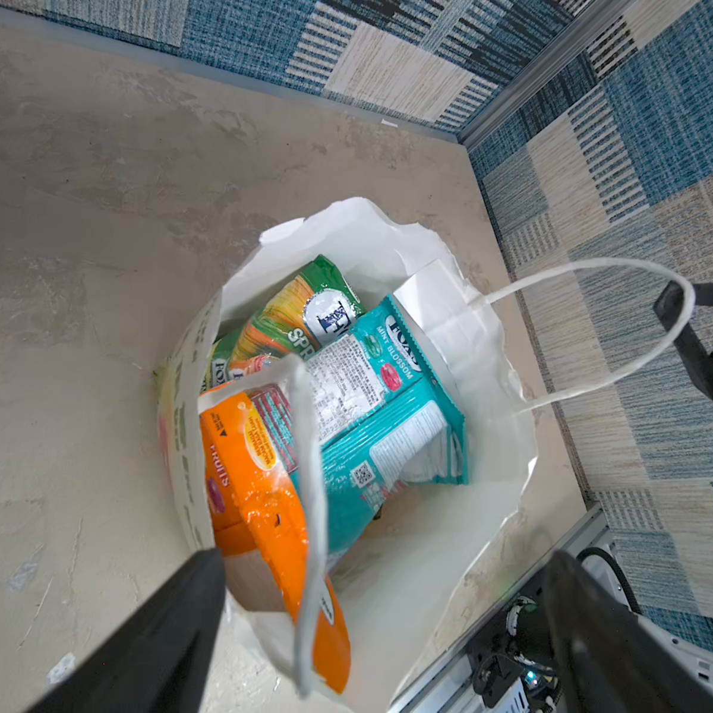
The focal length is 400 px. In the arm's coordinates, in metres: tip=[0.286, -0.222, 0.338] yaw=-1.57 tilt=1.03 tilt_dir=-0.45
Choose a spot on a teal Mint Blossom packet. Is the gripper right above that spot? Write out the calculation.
Teal Mint Blossom packet: at (391, 432)
Going straight down, the gripper lands at: (161, 544)
Offset right in the picture ≈ 0.106 m
Offset up in the picture ≈ 0.069 m
Picture right, in the arm's axes = (cos(yaw), sin(yaw)) = (cos(-1.57), sin(-1.57)) = (0.001, -1.000)
Picture up, in the arm's axes = (-sin(yaw), cos(yaw)) = (1.000, 0.001)
Move = offset right * picture right + offset up * picture up = 0.106 * (0.001, -1.000) + 0.069 * (1.000, 0.001) = (0.069, -0.106) m
Target = tip + move = (0.286, -0.222) + (0.069, -0.106) = (0.355, -0.328) m
Distance to move = sqrt(0.069^2 + (-0.106)^2) = 0.126 m
Lined up (within 0.02 m)? 0.126 >= 0.02, so no
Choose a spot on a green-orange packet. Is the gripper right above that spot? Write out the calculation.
Green-orange packet: at (290, 310)
Going straight down, the gripper lands at: (161, 544)
Offset right in the picture ≈ 0.026 m
Offset up in the picture ≈ 0.140 m
Picture right, in the arm's axes = (cos(yaw), sin(yaw)) = (cos(-1.57), sin(-1.57)) = (0.001, -1.000)
Picture up, in the arm's axes = (-sin(yaw), cos(yaw)) = (1.000, 0.001)
Move = offset right * picture right + offset up * picture up = 0.026 * (0.001, -1.000) + 0.140 * (1.000, 0.001) = (0.140, -0.026) m
Target = tip + move = (0.286, -0.222) + (0.140, -0.026) = (0.426, -0.248) m
Distance to move = sqrt(0.140^2 + (-0.026)^2) = 0.142 m
Lined up (within 0.02 m)? 0.142 >= 0.02, so no
